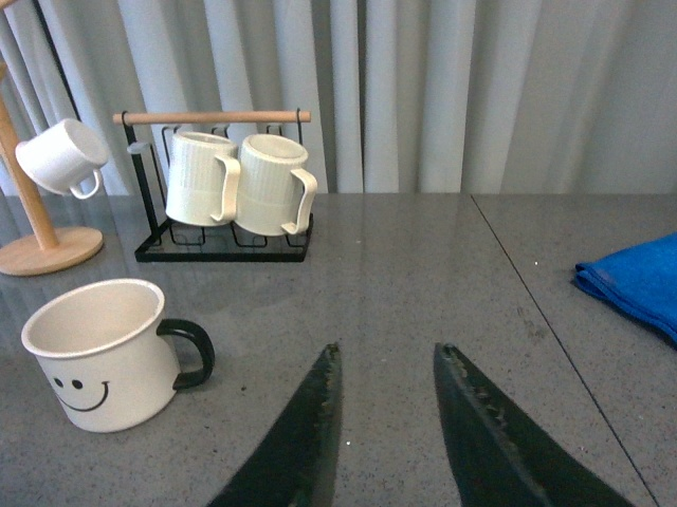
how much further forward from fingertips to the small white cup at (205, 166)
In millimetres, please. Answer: roughly 357 mm
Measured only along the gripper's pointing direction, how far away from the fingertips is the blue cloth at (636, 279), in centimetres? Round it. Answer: roughly 29 cm
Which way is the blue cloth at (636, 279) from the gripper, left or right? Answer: right
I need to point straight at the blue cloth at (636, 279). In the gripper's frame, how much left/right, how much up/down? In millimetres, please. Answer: 297 mm to the right, then 164 mm down
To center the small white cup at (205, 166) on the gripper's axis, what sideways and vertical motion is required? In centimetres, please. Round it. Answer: 15 cm to the left, then 7 cm down
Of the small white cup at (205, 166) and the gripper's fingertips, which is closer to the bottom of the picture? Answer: the gripper's fingertips
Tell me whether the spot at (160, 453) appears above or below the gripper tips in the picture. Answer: below
